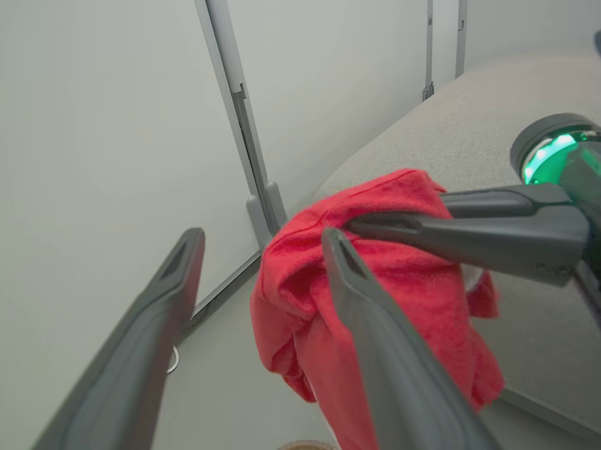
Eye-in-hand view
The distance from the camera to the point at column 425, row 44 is 1352 millimeters.
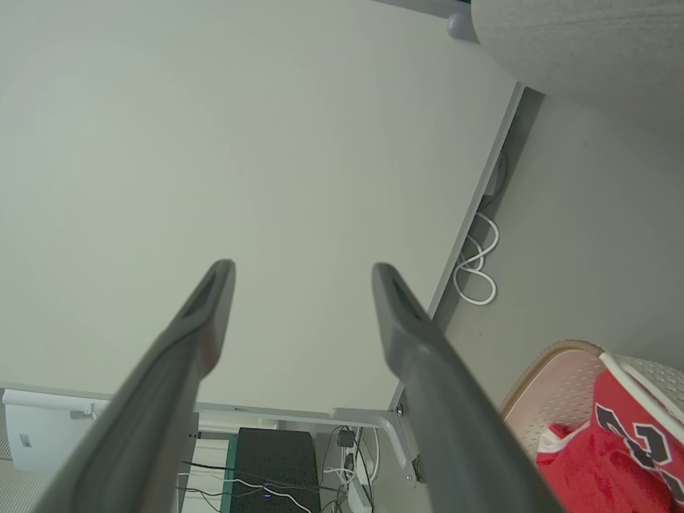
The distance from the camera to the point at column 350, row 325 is 861 millimeters.
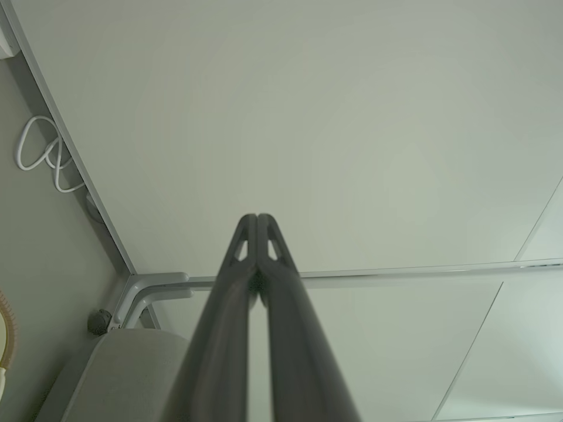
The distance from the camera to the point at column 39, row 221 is 606 millimeters.
